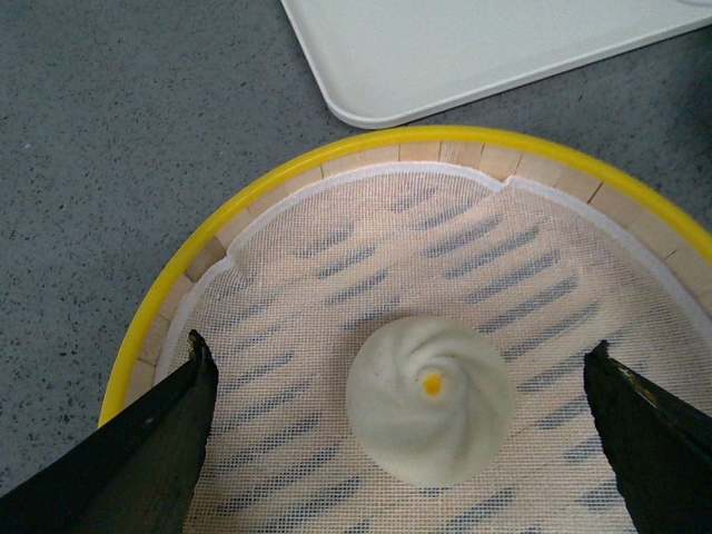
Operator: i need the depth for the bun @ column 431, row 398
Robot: around 5.3 inches
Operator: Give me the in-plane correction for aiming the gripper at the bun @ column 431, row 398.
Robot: 0.6 inches to the right / 1.2 inches down
